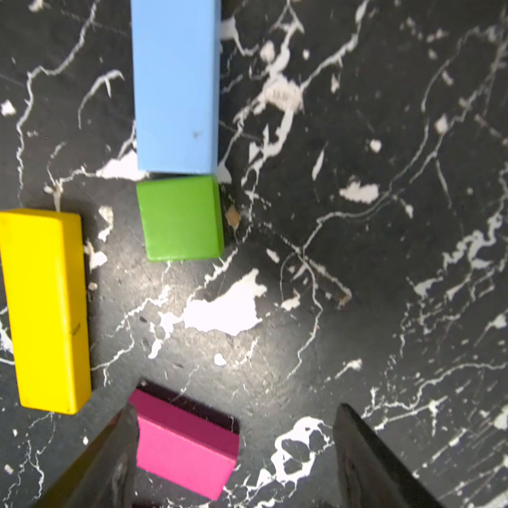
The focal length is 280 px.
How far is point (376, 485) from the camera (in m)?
0.070
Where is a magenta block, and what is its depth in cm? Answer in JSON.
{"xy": [185, 444], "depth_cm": 13.6}
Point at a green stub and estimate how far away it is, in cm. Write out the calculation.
Location: (180, 217)
Opposite edges: (142, 223), (222, 215)
Span in the image = sqrt((222 - 142)**2 + (223 - 215)**2) = 80 px
Actual span ~ 3.2 cm
Depth = focal length * actual span / span in the image = 280 * 3.2 / 80 = 11.2 cm
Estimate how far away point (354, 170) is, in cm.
11.4
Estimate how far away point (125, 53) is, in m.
0.112
